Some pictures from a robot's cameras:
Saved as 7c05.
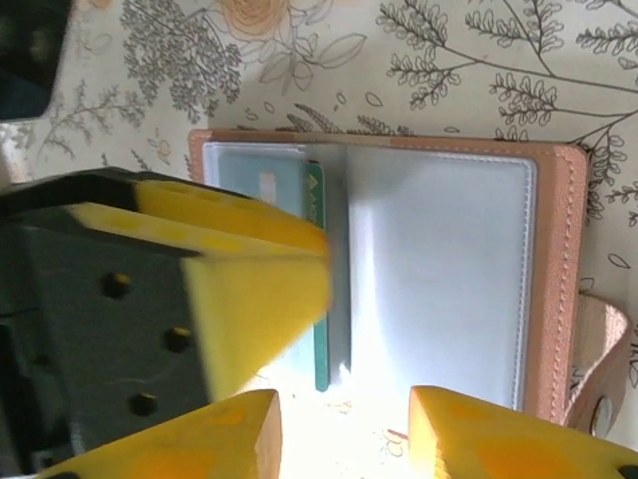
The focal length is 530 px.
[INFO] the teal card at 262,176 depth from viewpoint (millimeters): 194
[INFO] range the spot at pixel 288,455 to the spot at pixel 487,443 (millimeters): 186
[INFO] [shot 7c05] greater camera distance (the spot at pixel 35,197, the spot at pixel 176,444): spot at pixel 35,197
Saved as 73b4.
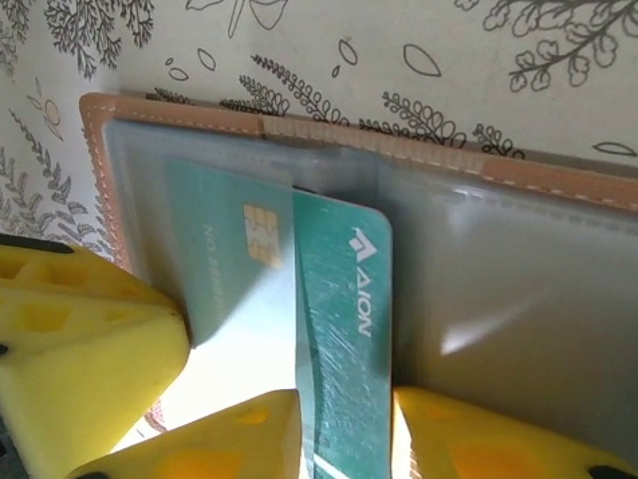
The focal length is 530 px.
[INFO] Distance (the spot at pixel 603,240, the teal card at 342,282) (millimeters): 40
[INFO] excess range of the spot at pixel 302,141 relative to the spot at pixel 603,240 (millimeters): 27
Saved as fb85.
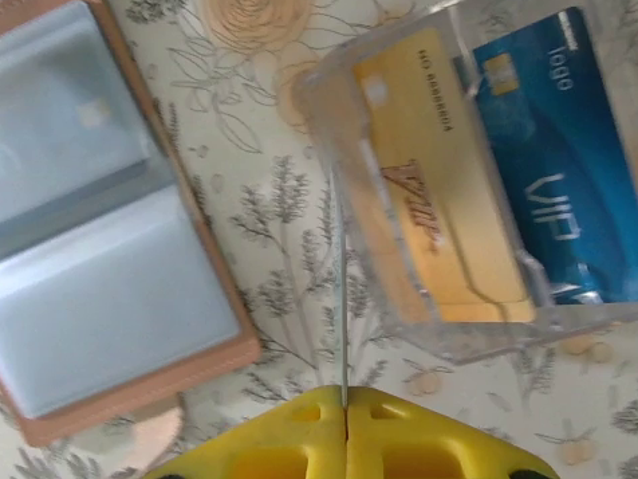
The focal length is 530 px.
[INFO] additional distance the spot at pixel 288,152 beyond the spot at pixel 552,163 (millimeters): 51
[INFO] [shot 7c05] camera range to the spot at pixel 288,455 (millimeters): 240
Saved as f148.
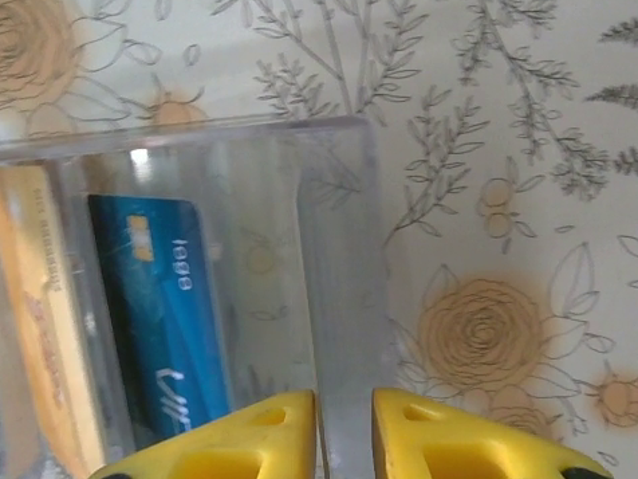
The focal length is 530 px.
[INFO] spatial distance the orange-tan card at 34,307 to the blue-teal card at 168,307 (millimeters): 42
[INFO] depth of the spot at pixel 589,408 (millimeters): 180
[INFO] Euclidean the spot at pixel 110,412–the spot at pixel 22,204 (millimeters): 55
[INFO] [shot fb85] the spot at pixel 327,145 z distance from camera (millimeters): 194
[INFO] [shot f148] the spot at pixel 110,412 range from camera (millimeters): 132
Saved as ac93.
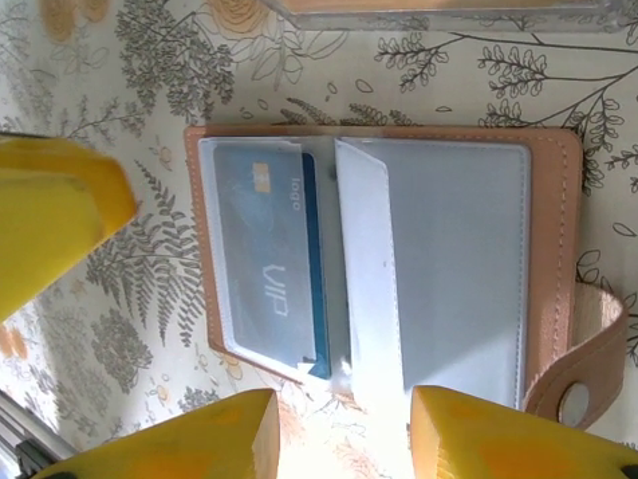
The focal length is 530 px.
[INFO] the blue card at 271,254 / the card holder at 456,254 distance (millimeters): 76
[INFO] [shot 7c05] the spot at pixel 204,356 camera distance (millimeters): 114
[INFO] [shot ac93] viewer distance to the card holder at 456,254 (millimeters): 150
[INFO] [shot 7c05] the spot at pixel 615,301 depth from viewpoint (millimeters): 137
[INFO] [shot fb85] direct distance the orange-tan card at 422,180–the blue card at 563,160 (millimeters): 42
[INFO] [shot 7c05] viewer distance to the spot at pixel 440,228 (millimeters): 156
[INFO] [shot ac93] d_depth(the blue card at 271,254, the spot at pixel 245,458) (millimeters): 132
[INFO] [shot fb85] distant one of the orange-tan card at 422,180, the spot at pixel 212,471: orange-tan card at 422,180
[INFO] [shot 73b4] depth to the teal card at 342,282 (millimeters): 88
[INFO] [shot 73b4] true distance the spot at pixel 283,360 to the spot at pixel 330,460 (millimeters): 23
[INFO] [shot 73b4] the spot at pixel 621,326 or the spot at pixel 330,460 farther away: spot at pixel 330,460
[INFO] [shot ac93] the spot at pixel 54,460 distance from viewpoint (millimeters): 465
